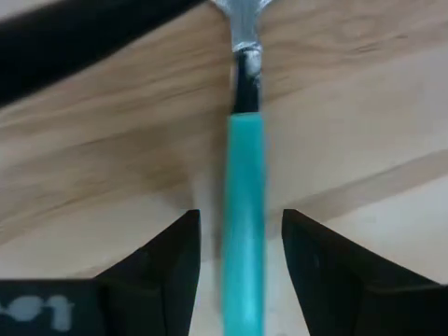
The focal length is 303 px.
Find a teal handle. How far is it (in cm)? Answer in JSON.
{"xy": [243, 187], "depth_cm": 11.3}
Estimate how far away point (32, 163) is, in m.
0.108
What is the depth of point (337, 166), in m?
0.135
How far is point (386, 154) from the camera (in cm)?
13.7
